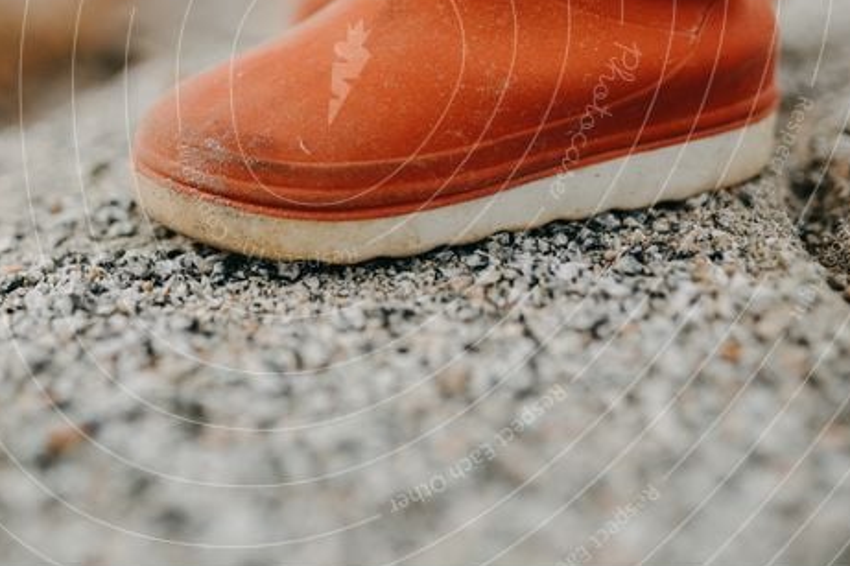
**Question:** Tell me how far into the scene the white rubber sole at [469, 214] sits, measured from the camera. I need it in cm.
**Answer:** I'd estimate 45.9 cm.

